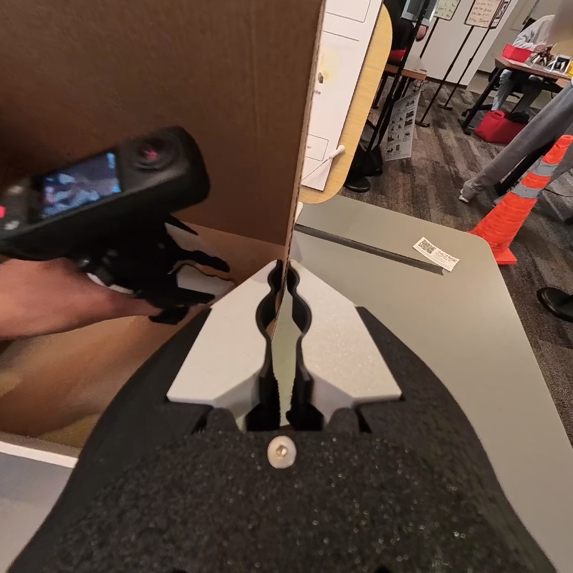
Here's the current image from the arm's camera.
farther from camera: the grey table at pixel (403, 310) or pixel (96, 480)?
The grey table at pixel (403, 310).
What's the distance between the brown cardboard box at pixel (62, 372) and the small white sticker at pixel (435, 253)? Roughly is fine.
25 inches.
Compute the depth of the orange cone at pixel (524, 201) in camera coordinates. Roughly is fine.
52 inches.
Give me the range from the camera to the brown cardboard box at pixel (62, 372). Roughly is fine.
11 inches.
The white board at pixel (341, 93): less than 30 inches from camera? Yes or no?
Yes.
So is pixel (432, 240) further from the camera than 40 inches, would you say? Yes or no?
No.
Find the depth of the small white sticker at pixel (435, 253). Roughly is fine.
20 inches.
